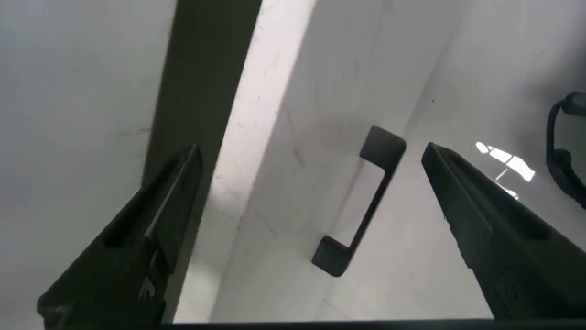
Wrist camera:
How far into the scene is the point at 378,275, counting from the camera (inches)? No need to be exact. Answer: 11in
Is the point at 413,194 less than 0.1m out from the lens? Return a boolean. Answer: false
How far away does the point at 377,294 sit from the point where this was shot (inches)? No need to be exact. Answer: 11in
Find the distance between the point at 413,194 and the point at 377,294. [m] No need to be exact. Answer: 0.10m
